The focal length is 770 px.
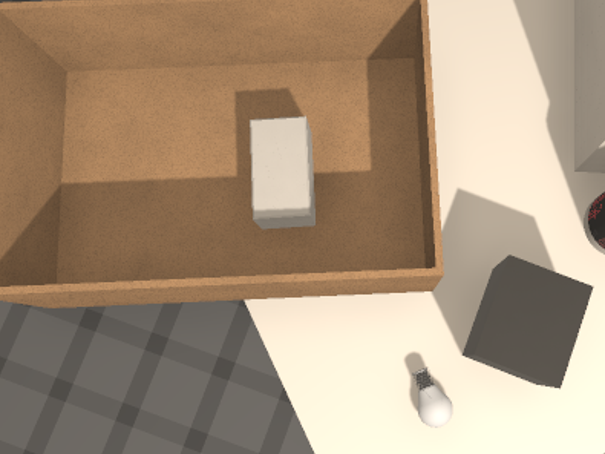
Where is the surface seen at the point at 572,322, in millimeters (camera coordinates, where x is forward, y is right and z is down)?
(503, 181, 65)

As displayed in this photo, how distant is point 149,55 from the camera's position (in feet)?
2.058

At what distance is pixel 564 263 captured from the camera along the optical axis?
23.33 inches

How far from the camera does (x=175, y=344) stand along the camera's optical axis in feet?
2.024

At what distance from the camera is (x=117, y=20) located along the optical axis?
0.563 metres

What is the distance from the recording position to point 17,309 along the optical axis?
0.635 m

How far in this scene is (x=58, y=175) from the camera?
640mm

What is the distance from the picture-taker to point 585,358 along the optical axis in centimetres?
57.9

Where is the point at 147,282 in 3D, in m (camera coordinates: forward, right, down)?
(0.502, -0.097, 0.035)

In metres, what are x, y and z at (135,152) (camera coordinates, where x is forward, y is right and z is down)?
(0.642, -0.135, -0.061)

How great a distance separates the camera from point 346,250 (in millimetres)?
610

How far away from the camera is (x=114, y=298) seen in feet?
1.852
